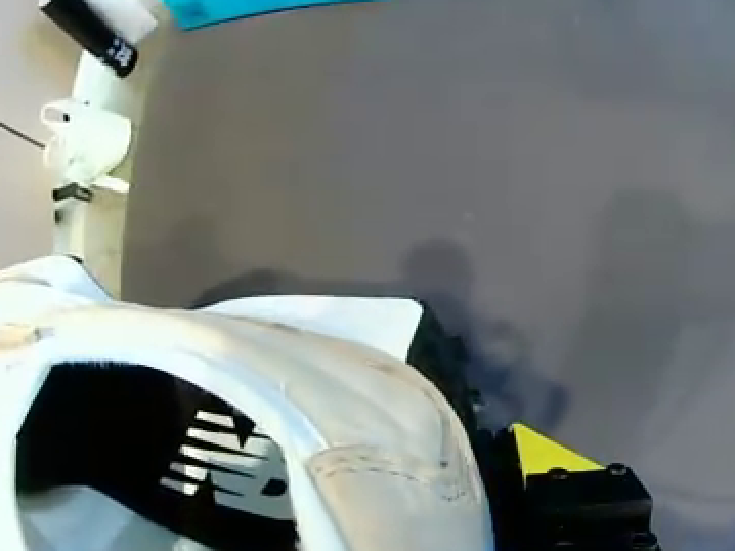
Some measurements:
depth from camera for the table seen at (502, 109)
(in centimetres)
approx. 43.9 centimetres
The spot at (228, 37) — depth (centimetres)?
approx. 51.1 centimetres
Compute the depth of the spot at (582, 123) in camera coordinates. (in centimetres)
approx. 42.2 centimetres
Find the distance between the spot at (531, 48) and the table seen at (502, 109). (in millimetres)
approx. 98 millimetres
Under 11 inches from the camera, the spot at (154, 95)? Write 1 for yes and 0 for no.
0
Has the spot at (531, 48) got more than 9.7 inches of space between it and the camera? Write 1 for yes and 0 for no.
1
